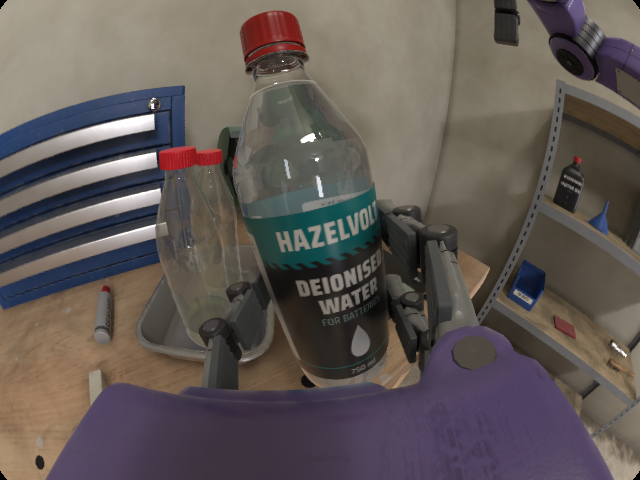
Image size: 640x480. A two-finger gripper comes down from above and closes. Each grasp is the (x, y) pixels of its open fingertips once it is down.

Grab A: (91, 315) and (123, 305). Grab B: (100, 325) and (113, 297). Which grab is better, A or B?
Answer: A

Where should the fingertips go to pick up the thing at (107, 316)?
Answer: [[92, 317], [121, 310]]

